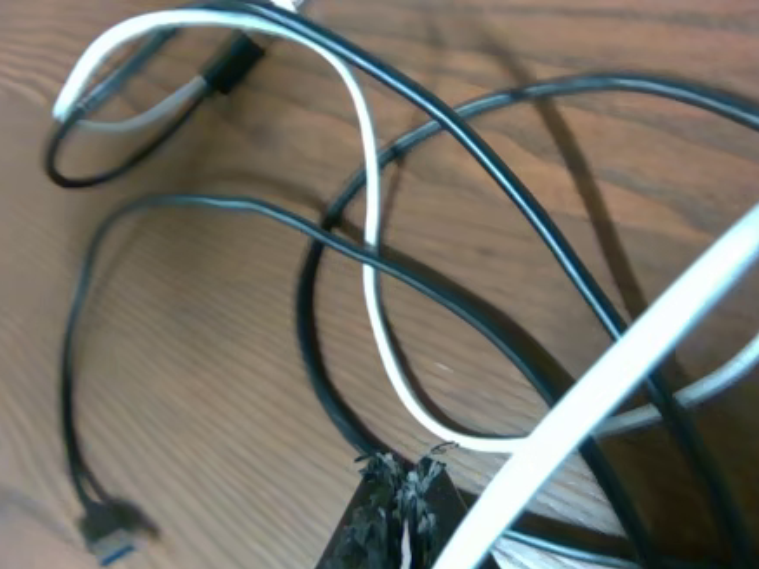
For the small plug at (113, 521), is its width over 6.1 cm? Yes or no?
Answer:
no
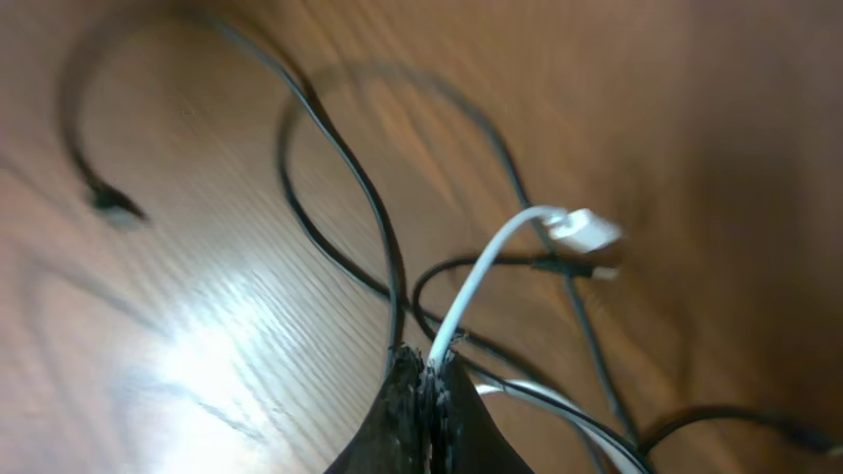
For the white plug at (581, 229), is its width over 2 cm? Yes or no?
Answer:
yes
